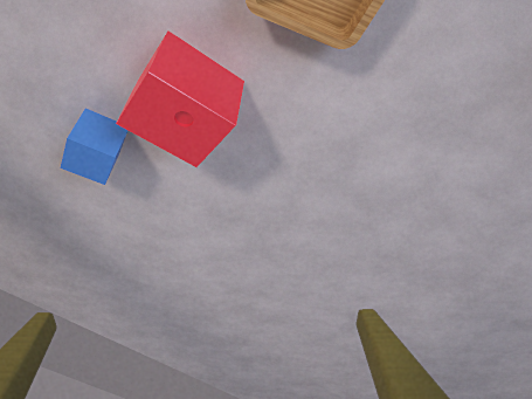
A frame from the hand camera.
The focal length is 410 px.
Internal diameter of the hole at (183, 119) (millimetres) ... 15
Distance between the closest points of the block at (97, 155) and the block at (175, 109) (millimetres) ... 55
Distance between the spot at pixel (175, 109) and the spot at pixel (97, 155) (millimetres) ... 114
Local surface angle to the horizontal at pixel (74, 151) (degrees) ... 0
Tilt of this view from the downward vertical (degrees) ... 50
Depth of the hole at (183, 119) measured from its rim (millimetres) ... 3
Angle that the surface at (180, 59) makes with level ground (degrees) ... 90
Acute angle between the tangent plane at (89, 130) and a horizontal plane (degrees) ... 90
